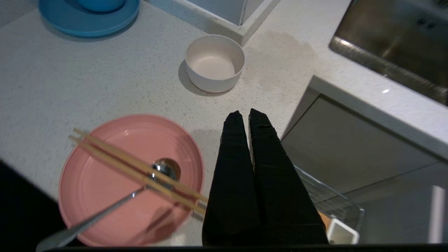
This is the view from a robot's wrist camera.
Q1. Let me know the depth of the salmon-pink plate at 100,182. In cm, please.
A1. 33.9 cm

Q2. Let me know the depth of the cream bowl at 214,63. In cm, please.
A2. 48.9 cm

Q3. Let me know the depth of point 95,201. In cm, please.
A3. 32.2 cm

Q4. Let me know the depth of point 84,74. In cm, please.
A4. 44.5 cm

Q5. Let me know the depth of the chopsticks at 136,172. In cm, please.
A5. 35.0 cm

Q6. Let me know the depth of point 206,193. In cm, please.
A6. 35.9 cm

